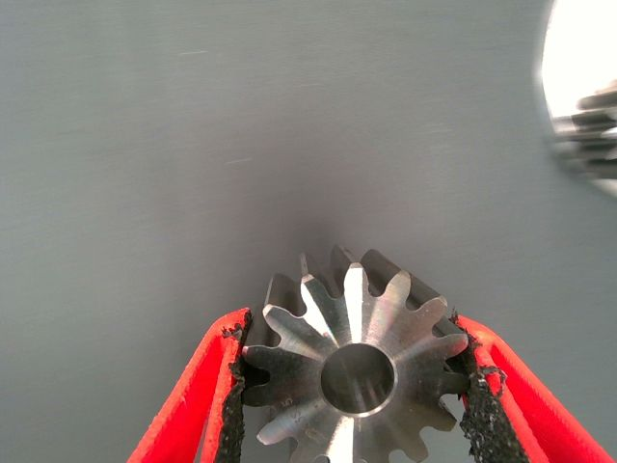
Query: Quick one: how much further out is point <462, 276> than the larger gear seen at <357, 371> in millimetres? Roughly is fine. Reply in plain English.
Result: It's 106 millimeters farther away.
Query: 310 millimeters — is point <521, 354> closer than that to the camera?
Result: yep
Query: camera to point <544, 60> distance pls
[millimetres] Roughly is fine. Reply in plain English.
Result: It's about 169 millimeters away.
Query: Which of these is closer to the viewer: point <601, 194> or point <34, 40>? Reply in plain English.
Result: Point <34, 40> is closer to the camera.
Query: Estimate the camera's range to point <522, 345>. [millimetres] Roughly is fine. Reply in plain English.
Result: Looks like 196 millimeters.
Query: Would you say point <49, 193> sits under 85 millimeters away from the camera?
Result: nope
